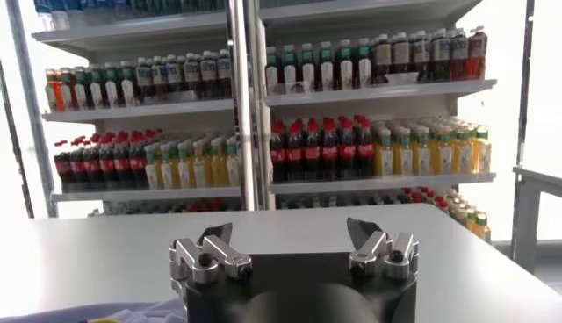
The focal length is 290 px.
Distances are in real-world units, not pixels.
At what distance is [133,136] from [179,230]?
0.963m

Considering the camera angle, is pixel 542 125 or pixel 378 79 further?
pixel 542 125

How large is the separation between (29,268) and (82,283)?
5.68 inches

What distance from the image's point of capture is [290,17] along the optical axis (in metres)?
1.153

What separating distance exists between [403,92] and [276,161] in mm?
555

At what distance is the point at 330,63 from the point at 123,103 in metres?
0.910

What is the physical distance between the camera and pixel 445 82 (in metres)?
1.084

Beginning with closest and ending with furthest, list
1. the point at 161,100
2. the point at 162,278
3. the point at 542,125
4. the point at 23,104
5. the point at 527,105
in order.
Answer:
the point at 162,278, the point at 527,105, the point at 161,100, the point at 542,125, the point at 23,104

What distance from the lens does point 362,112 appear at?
1.473 m

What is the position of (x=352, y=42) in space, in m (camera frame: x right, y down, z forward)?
(0.275, -0.492, 1.165)

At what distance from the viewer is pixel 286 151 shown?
1.203 metres

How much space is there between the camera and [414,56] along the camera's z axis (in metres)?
1.124

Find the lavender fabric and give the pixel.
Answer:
(132, 313)

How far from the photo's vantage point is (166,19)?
117.1cm

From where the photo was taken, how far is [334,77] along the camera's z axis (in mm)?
1182

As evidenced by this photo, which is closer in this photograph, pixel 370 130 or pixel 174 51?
pixel 370 130

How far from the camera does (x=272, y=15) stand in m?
1.136

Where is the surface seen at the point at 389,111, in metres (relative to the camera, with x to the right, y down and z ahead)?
(0.531, -0.269, 1.465)
